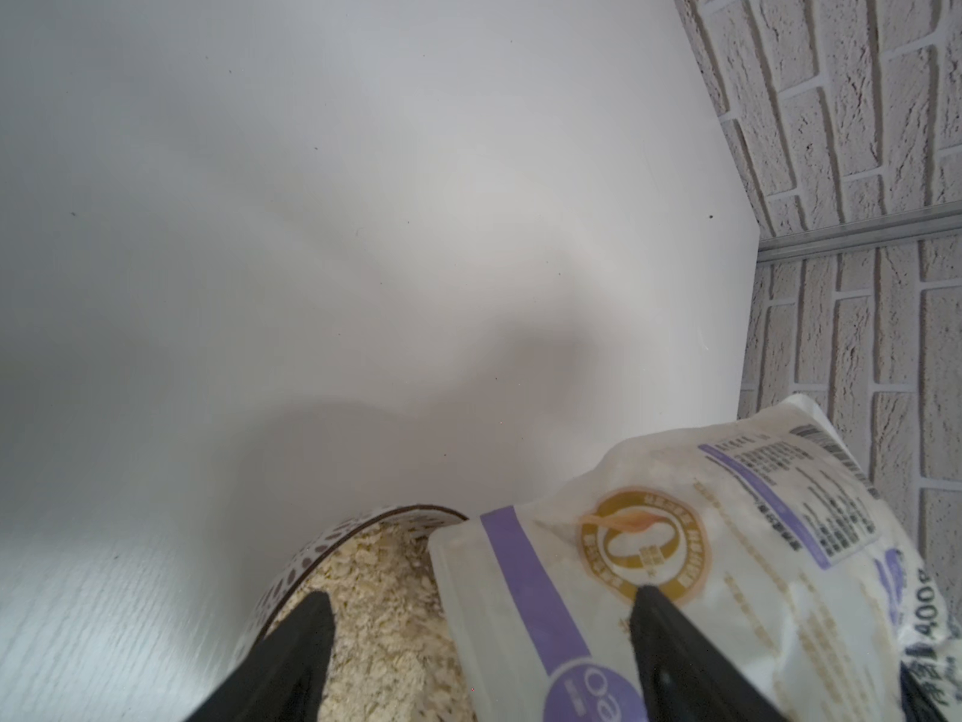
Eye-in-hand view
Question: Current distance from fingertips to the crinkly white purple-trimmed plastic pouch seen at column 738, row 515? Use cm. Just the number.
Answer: 9.7

